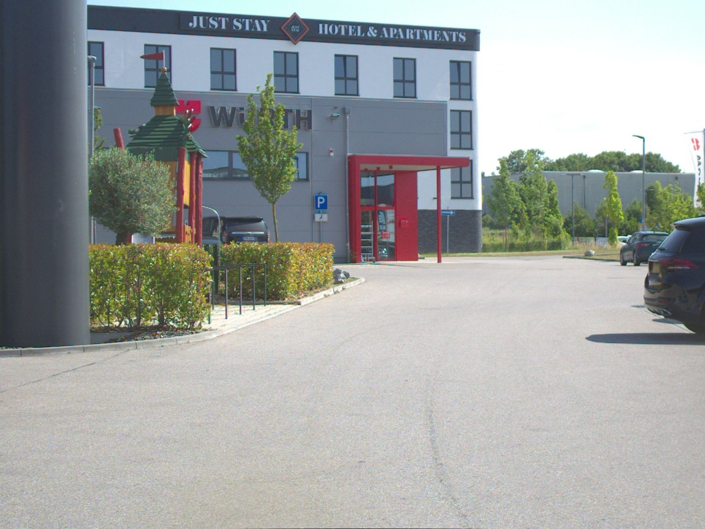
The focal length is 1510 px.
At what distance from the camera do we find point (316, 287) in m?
31.7

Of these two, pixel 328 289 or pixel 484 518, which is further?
pixel 328 289

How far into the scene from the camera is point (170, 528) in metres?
7.85

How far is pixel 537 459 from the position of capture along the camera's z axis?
1020cm

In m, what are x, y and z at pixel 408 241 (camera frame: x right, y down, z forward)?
(2.48, -1.02, 66.90)

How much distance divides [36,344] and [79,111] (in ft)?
9.49

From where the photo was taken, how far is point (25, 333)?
60.8 ft

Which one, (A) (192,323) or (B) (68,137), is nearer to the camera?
(B) (68,137)

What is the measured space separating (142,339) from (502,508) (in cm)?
1178

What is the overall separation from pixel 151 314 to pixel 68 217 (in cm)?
235

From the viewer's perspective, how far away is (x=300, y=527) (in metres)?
7.84

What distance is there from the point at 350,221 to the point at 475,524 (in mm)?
53315

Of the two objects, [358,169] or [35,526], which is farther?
[358,169]

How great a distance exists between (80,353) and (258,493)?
8.98 meters

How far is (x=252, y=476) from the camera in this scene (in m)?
9.44

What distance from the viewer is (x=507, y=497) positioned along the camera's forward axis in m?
8.82

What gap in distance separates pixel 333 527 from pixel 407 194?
59.3 m

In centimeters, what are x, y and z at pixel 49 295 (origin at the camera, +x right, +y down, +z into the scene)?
(-371, 37, 1847)

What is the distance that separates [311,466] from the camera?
999 centimetres

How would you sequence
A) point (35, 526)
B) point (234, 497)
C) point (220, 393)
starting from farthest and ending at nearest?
point (220, 393)
point (234, 497)
point (35, 526)

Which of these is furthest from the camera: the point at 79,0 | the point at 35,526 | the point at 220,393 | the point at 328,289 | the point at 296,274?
the point at 328,289

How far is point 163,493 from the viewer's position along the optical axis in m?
8.91

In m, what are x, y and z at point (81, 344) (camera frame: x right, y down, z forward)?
(-3.34, 0.98, 18.62)
